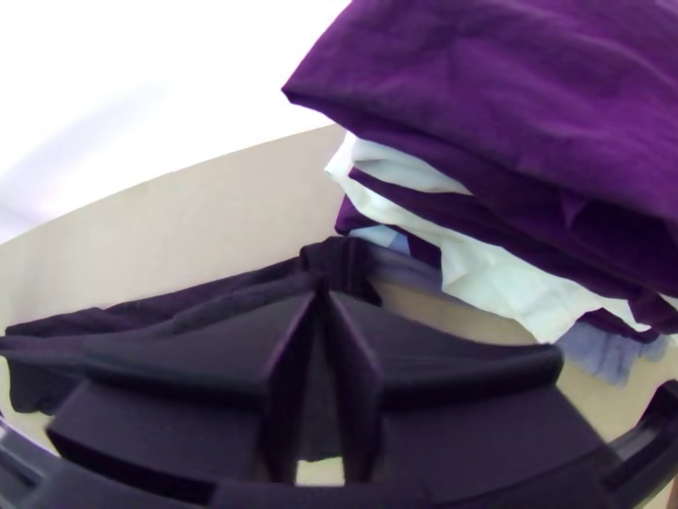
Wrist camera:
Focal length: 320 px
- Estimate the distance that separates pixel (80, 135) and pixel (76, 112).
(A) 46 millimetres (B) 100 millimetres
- A
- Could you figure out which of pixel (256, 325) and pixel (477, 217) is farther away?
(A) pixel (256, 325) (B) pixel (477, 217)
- B
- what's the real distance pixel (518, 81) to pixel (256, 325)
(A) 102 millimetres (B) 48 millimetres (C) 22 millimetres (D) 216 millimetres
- A
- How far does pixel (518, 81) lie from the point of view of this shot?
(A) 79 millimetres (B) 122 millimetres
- A
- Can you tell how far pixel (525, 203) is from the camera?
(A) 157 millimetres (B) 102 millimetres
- B
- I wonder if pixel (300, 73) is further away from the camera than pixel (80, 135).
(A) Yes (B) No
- B
